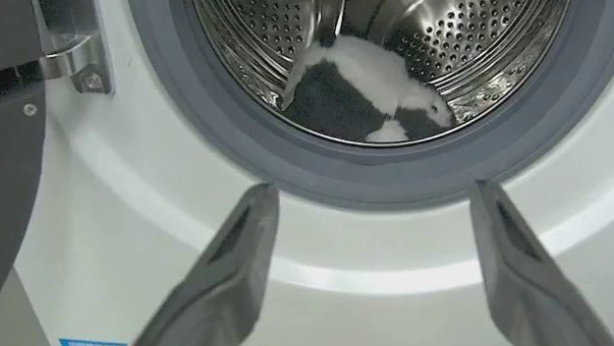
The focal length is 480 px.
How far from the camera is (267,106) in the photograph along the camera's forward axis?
458 millimetres

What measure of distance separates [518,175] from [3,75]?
35.4 cm

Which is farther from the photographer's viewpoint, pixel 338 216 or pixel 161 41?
pixel 338 216

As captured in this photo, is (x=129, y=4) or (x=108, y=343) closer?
(x=129, y=4)

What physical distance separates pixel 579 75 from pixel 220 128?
26.4 cm

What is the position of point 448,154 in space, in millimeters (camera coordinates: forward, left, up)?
(405, -121, 16)

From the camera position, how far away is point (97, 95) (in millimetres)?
373

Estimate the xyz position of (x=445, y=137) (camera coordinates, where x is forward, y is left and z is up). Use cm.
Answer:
(43.6, -12.8, 3.3)

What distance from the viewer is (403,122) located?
1.785ft

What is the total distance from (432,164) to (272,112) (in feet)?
0.520

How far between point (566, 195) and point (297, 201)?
0.223m

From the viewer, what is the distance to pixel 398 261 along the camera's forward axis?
0.425 meters

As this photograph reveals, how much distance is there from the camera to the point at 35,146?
32.6 centimetres

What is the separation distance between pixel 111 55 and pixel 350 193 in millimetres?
199

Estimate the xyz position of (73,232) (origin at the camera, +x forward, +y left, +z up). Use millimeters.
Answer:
(425, 190, -49)

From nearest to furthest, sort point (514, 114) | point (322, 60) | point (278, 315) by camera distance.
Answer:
point (514, 114) → point (278, 315) → point (322, 60)

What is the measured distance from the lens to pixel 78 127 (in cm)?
38.0

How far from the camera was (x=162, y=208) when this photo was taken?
0.415m

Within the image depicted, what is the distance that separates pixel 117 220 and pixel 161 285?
0.075m

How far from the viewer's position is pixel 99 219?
1.359 ft

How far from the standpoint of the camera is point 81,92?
369mm

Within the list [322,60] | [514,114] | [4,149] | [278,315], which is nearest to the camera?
[4,149]

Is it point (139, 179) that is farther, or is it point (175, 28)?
point (139, 179)
